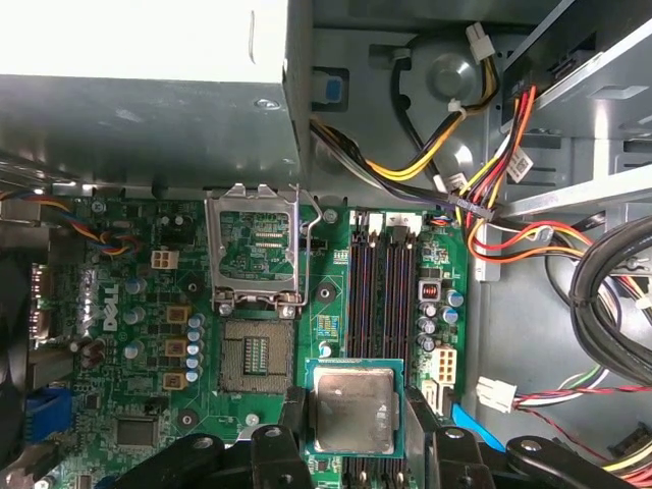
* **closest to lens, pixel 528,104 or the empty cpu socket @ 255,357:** Pixel 528,104.
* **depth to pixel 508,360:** 245 mm.
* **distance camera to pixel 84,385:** 228 mm.
